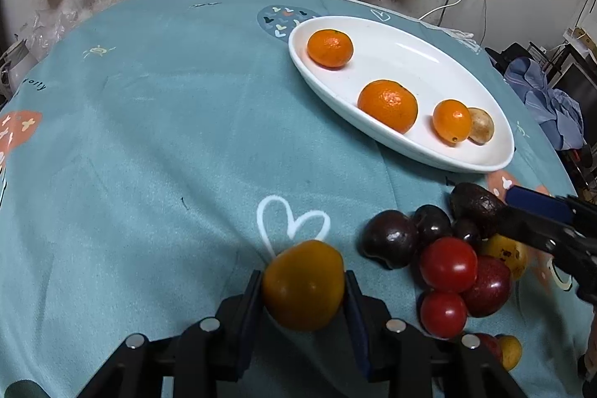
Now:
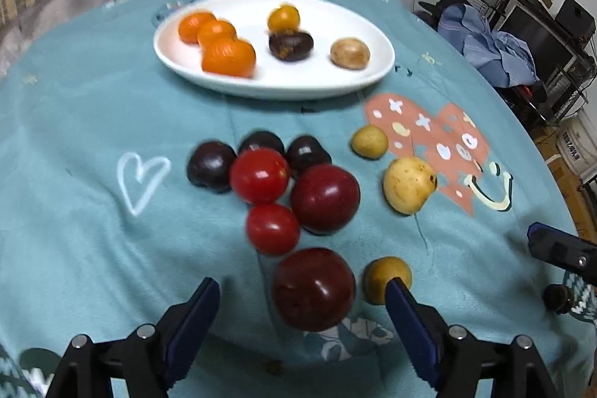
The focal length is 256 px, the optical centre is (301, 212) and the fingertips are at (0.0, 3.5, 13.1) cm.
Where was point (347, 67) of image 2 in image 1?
[472, 137]
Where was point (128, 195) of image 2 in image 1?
[274, 251]
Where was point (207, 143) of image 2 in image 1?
[392, 215]
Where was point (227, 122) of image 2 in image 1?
[387, 181]
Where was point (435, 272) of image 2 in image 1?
[528, 345]
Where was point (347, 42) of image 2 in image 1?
[478, 113]
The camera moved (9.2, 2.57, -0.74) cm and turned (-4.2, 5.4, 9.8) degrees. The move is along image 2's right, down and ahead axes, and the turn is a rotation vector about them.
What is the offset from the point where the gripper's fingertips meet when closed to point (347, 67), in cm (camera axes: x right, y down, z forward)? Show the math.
Same point in image 1: (472, 137)
Lens distortion: too large to triangulate
Estimated depth ≈ 22.7 cm
Right of the camera ≈ 4.6 cm
Down from the camera ≈ -14.7 cm
From the fingertips = (right, down, depth) - fingertips = (4.6, -14.7, 22.7) - (0.0, 3.5, 13.1) = (4.6, -18.2, 9.6) cm
Between the fingers? no
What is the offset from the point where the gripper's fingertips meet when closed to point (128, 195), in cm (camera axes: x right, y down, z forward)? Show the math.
Same point in image 1: (274, 251)
Lens distortion: too large to triangulate
Estimated depth ≈ 14.2 cm
Right of the camera ≈ -11.6 cm
Down from the camera ≈ -1.1 cm
From the fingertips = (right, down, depth) - fingertips = (-11.6, -1.1, 14.2) - (0.0, 3.5, 13.1) = (-11.6, -4.6, 1.1) cm
Between the fingers? no
